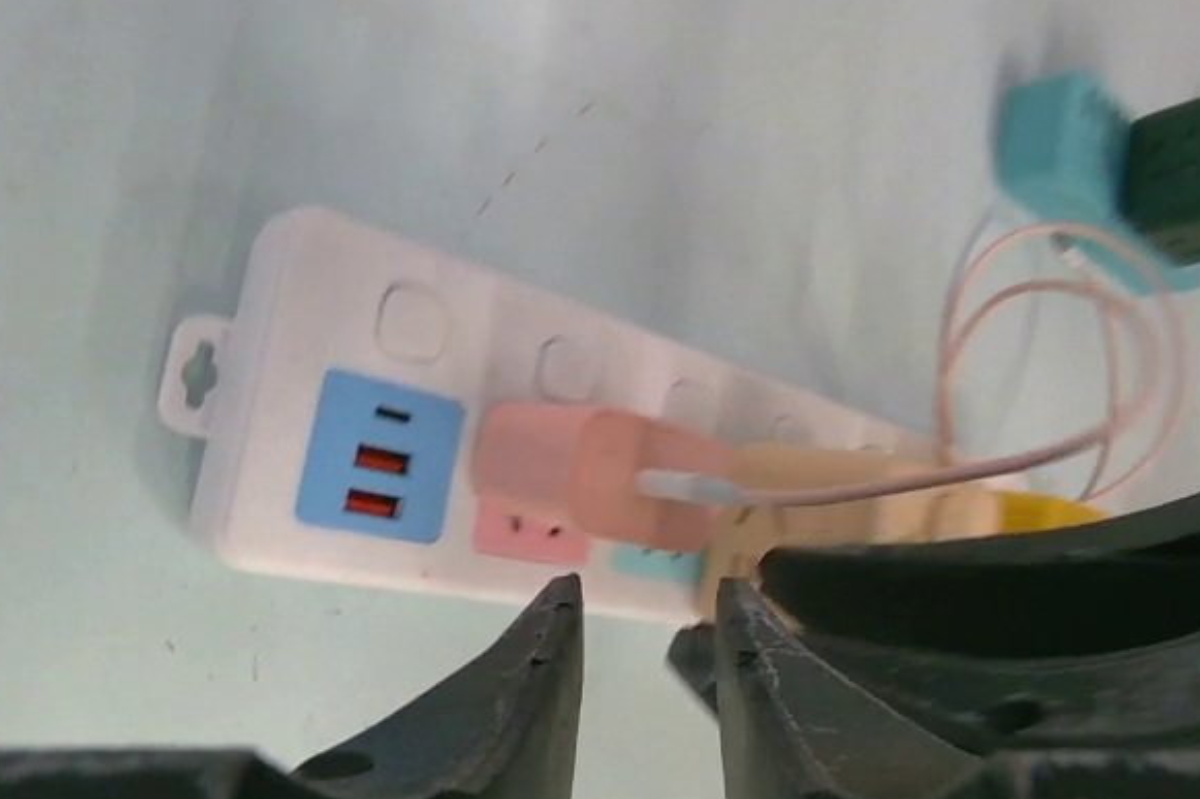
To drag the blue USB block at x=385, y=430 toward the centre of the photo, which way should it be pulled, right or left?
right

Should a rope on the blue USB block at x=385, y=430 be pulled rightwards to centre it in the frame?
yes

